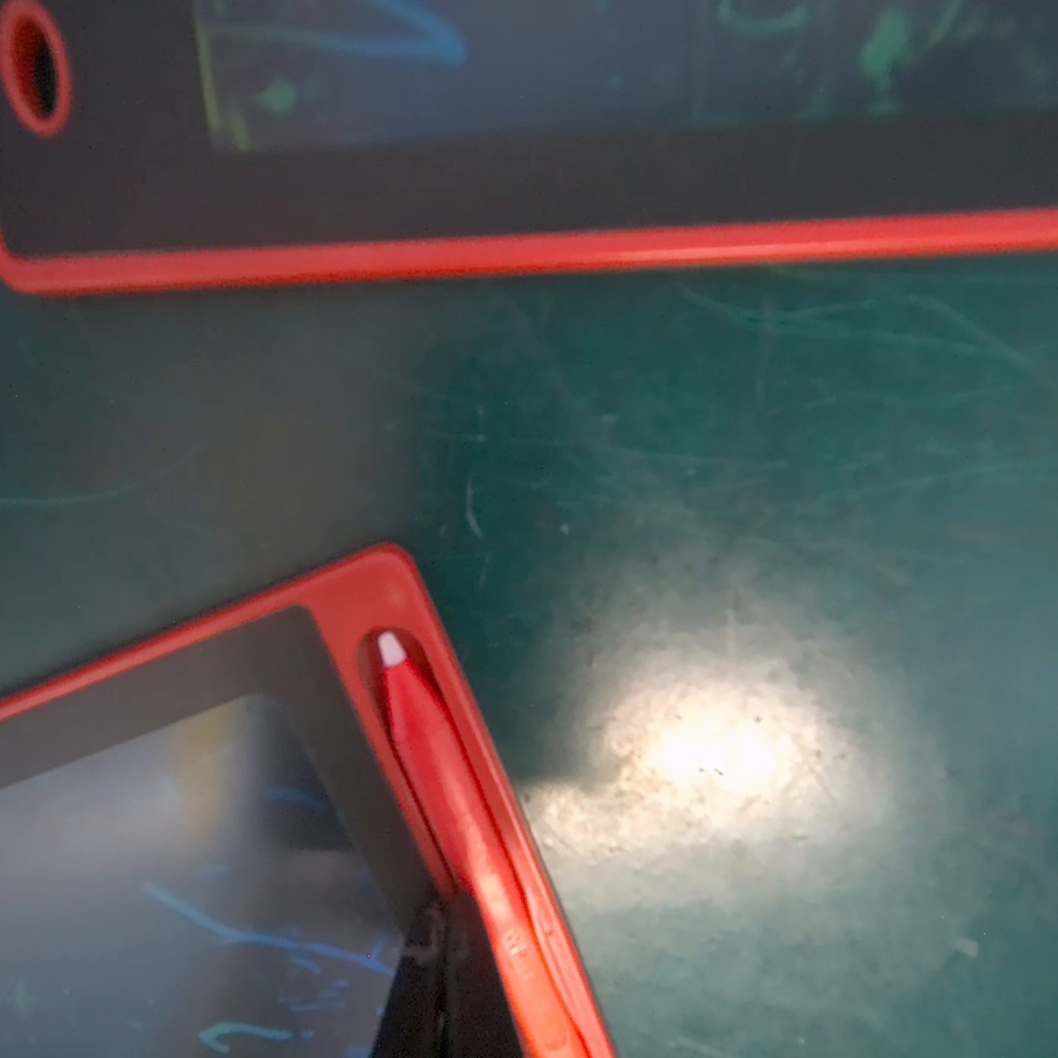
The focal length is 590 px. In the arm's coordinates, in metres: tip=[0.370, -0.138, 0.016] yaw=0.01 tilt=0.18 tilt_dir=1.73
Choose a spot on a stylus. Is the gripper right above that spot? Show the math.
Stylus: at (424, 736)
Where the gripper would land: (447, 892)
Gap right in the picture ≈ -0.003 m
Gap up in the picture ≈ 0.029 m
Picture right, in the arm's axes = (cos(yaw), sin(yaw)) = (cos(0.01), sin(0.01)) = (1.000, 0.010)
Picture up, in the arm's axes = (-sin(yaw), cos(yaw)) = (-0.010, 1.000)
Move = gap right * picture right + gap up * picture up = -0.003 * (1.000, 0.010) + 0.029 * (-0.010, 1.000) = (-0.003, 0.029) m
New position = tip + move = (0.370, -0.138) + (-0.003, 0.029) = (0.367, -0.109) m
Length of the move = sqrt((-0.003)^2 + 0.029^2) = 0.029 m
Lined up (within 0.02 m)? 0.029 >= 0.02, so no
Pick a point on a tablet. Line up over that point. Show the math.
Tablet: at (189, 141)
Where the gripper would land: (447, 892)
Gap right in the picture ≈ -0.028 m
Gap up in the picture ≈ 0.100 m
Picture right, in the arm's axes = (cos(yaw), sin(yaw)) = (cos(0.01), sin(0.01)) = (1.000, 0.010)
Picture up, in the arm's axes = (-sin(yaw), cos(yaw)) = (-0.010, 1.000)
Move = gap right * picture right + gap up * picture up = -0.028 * (1.000, 0.010) + 0.100 * (-0.010, 1.000) = (-0.029, 0.100) m
New position = tip + move = (0.370, -0.138) + (-0.029, 0.100) = (0.341, -0.038) m
Length of the move = sqrt((-0.029)^2 + 0.100^2) = 0.104 m
Lined up already (within 0.02 m)? 0.104 >= 0.02, so no
